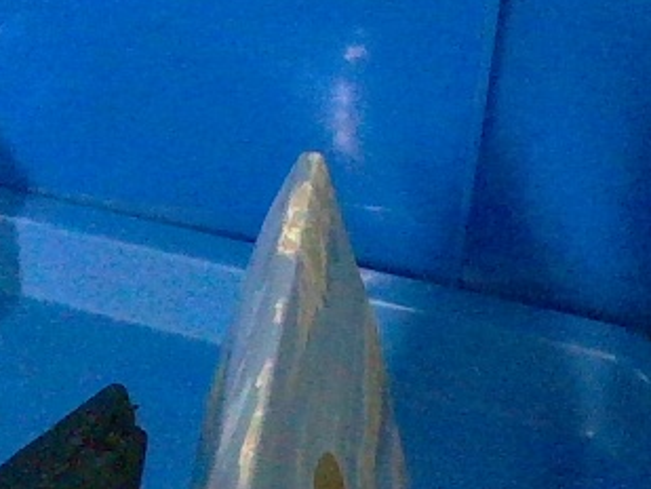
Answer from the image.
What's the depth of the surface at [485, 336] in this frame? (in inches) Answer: I'd estimate 10.2 inches.
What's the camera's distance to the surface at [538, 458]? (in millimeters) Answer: The surface at [538, 458] sits about 253 millimeters away.
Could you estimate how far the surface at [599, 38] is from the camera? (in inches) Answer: About 7.8 inches.
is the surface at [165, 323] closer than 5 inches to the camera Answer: No.
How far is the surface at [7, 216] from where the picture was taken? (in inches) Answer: About 11.8 inches.
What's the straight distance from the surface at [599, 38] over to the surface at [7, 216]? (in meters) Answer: Just about 0.207 meters.
